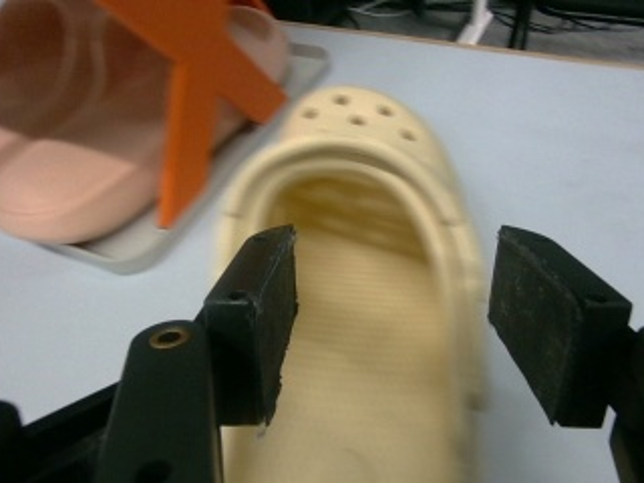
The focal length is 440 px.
Question: In this photo, does the pink slippers seen at (49, 151) lie less than 200 millimeters from the point the shot was taken from?
Answer: no

Question: From where the camera sits, does the point at (107, 383) lie nearer than the point at (518, 339)?
Answer: no

Question: I need the actual distance from the point at (518, 339) to the point at (365, 353), not the on-screen one. (in millimetres) Roughly is fine.
Answer: approximately 107 millimeters

Question: What's the camera's distance to the clog seen at (369, 302) in millimetres? Roughly is fine.
Answer: approximately 201 millimeters

Question: How far away from the viewer does the point at (39, 216) sit in millimetres? Roughly is fine.
Answer: approximately 243 millimeters

